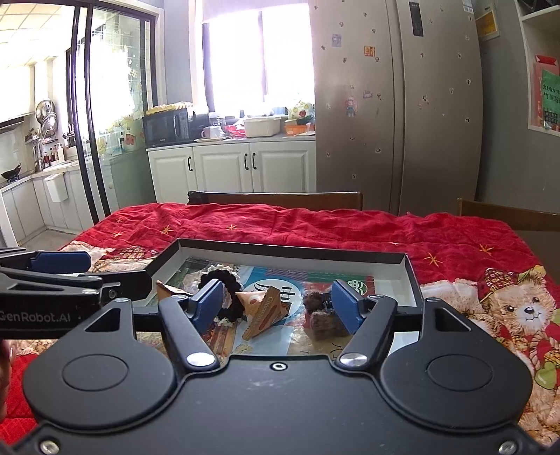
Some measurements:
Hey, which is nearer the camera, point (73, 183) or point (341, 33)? Point (341, 33).
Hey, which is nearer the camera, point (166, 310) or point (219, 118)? Point (166, 310).
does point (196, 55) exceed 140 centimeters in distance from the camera yep
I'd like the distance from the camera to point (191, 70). 191 centimeters.
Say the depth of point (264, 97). 197 centimeters, roughly.
